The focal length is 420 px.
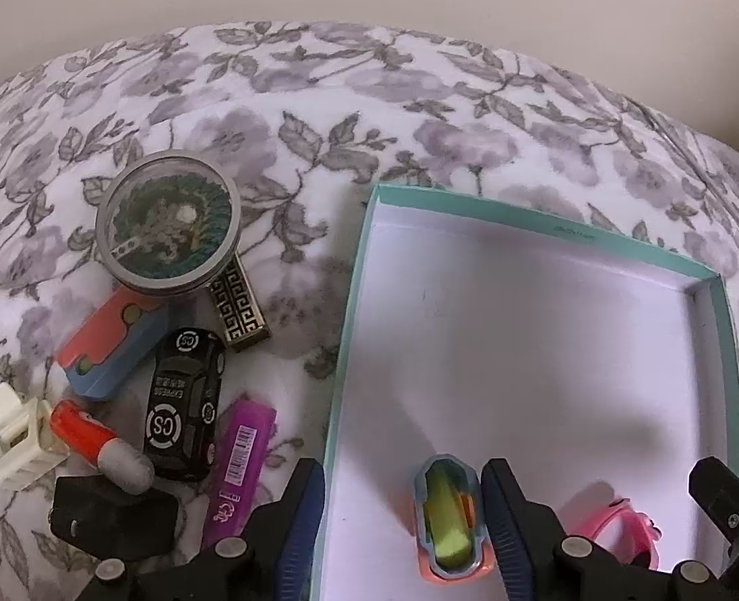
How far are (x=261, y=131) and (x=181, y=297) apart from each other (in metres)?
0.125

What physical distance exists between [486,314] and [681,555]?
18.7cm

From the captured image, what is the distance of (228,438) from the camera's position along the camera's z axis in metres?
0.172

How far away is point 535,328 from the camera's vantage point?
20.8 centimetres

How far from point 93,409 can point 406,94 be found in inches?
11.36

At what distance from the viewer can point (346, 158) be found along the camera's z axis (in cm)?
24.8

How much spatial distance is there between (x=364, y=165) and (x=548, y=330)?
0.144m

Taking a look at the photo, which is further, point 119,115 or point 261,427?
point 119,115

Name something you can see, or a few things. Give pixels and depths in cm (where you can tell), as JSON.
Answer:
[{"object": "teal tray", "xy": [365, 278]}, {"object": "floral bedspread", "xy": [334, 76], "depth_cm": 29.1}]

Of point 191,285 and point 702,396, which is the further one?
point 702,396

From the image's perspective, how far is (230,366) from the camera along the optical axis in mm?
195

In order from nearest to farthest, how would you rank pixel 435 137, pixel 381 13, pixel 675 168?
pixel 435 137 → pixel 675 168 → pixel 381 13

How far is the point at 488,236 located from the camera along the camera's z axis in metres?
0.226

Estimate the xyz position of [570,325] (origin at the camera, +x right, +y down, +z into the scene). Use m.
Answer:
(0.110, 0.011, 0.209)

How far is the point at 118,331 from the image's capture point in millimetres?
181

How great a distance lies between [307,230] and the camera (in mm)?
229

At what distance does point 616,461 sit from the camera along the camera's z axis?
0.178 meters

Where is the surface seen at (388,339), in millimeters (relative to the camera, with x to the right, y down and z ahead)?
(9, 19, 201)
